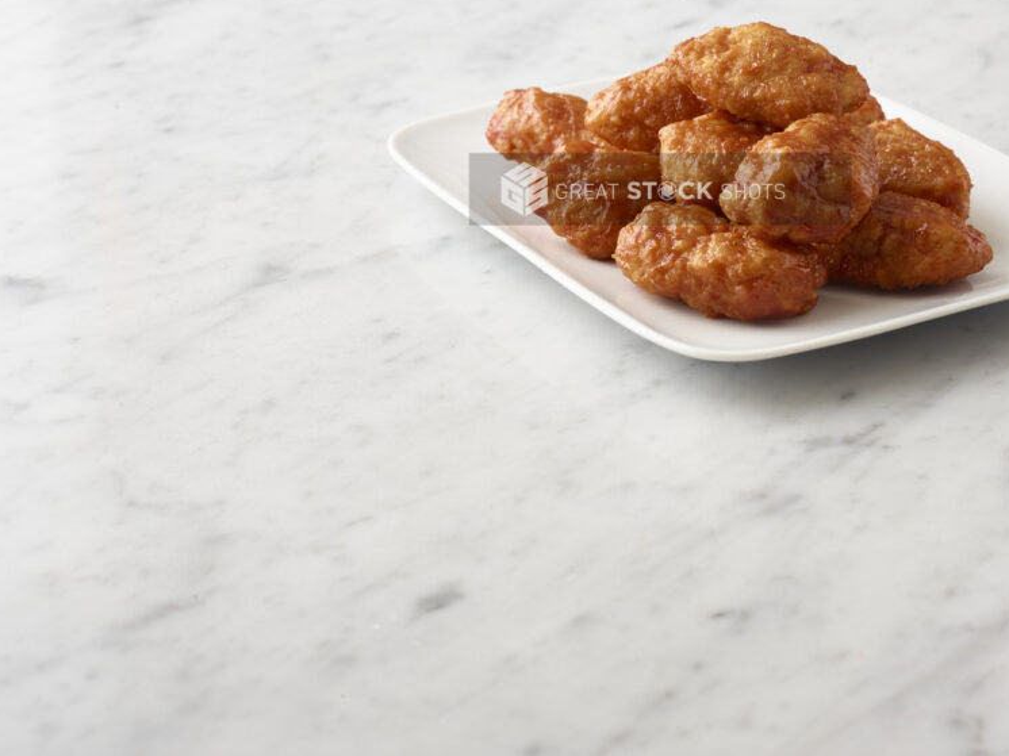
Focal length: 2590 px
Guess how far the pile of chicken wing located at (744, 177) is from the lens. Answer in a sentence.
In this image, the depth of the pile of chicken wing located at (744, 177) is roughly 89.8 cm.
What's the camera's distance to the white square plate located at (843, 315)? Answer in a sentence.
The white square plate located at (843, 315) is at a depth of 89.7 cm.
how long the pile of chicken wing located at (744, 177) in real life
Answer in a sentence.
In real life, the pile of chicken wing located at (744, 177) is about 18.1 cm long.
